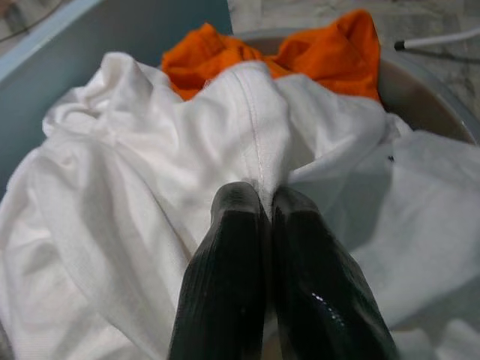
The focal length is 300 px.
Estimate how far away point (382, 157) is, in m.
0.141
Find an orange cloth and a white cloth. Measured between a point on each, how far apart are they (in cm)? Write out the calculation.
Orange cloth: pixel (337, 55), depth ≈ 24.5 cm
White cloth: pixel (106, 206), depth ≈ 13.5 cm
Gap in the image plane ≈ 17.9 cm
Depth gap = 24.5 − 13.5 = 11.0 cm
Distance = √(gap in the image plane² + depth gap²) = √(17.9² + 11.0²) = 21.0 cm
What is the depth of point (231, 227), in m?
0.069
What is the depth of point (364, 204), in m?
0.131
